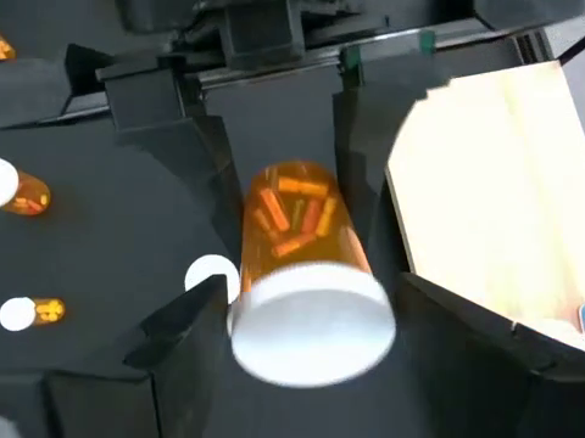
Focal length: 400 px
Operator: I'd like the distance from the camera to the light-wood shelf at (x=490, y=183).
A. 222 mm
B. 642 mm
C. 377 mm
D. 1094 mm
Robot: C
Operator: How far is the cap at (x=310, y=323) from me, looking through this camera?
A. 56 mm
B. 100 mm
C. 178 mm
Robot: B
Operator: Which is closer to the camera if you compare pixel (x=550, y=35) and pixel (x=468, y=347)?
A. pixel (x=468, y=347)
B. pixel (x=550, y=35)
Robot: A
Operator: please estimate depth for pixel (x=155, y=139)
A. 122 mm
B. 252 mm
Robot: A
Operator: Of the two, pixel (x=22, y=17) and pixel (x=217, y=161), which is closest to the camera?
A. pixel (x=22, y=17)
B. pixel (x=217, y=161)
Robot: B
